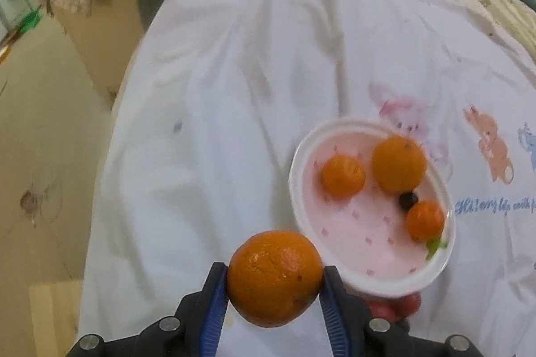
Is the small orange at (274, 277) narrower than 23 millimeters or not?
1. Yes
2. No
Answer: 2
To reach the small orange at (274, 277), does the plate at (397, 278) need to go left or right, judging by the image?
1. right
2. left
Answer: 2
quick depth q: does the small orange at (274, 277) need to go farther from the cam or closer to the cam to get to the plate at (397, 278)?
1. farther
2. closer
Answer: 1
